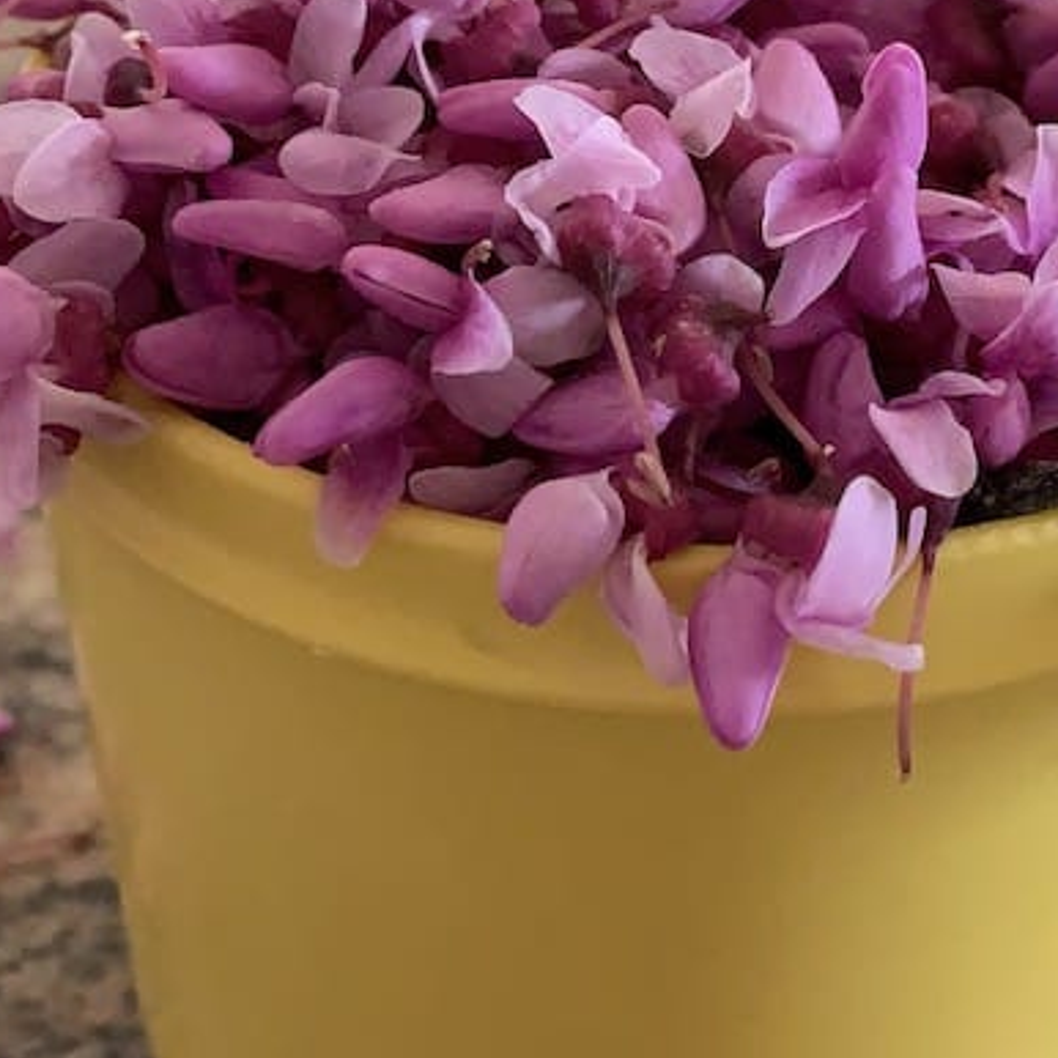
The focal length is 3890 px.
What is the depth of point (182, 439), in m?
0.24
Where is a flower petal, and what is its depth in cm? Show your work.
Pixel: (735, 650)
Edges: (733, 749), (738, 557)
Size in the image = √((738 - 733)² + (749 - 557)²) = 192 px
Actual size ≈ 1.1 cm
Depth = focal length × actual size / size in the image = 3890 × 1.1 / 192 = 22.3 cm
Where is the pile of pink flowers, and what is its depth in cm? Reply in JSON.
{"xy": [609, 154], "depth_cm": 22.7}
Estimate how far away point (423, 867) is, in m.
0.25
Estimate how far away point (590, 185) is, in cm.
22.7
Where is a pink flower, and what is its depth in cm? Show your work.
Pixel: (856, 201)
Edges: (790, 322), (911, 50)
Size in the image = √((911 - 790)² + (322 - 50)²) = 298 px
Actual size ≈ 1.8 cm
Depth = focal length × actual size / size in the image = 3890 × 1.8 / 298 = 23.5 cm
